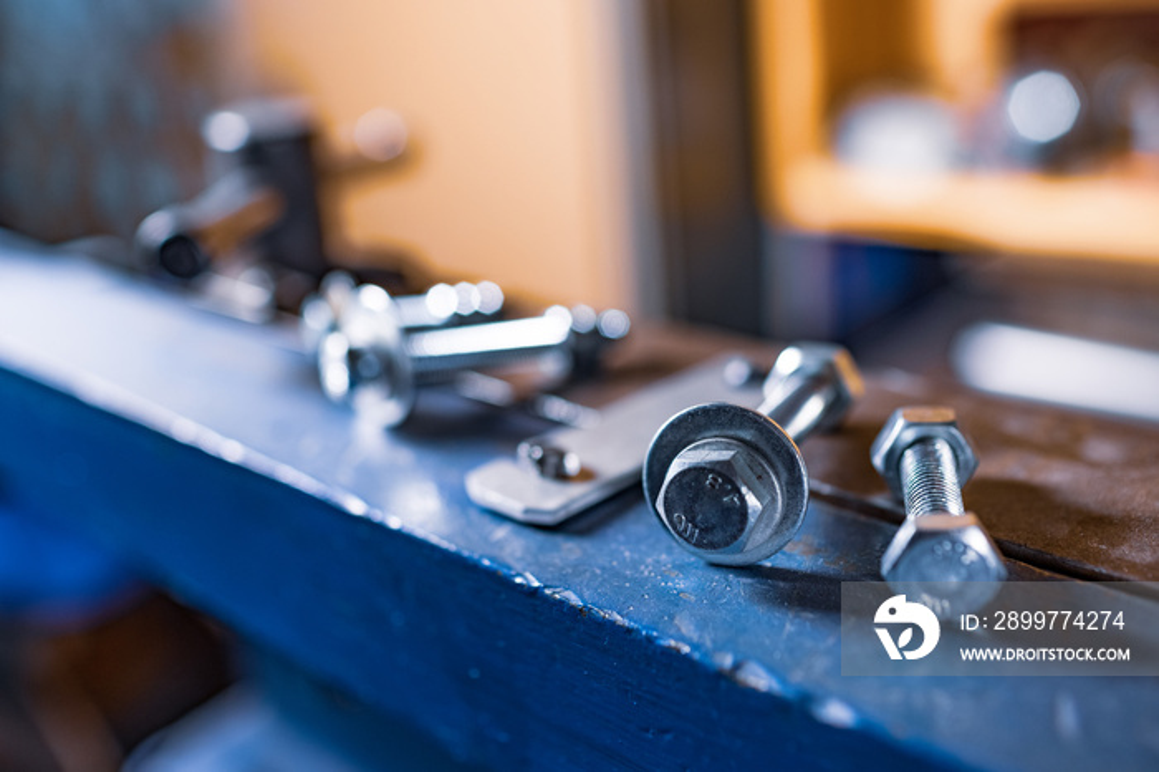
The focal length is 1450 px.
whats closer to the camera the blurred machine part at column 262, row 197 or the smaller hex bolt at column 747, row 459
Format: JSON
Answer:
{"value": "smaller hex bolt"}
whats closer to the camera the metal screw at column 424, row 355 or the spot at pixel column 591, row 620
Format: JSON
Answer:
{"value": "spot at pixel column 591, row 620"}
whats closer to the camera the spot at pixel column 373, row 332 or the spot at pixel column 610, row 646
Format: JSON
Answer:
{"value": "spot at pixel column 610, row 646"}
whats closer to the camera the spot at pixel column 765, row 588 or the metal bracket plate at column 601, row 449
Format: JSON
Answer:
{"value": "spot at pixel column 765, row 588"}
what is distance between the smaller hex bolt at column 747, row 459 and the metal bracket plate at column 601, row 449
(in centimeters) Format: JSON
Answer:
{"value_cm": 5.8}
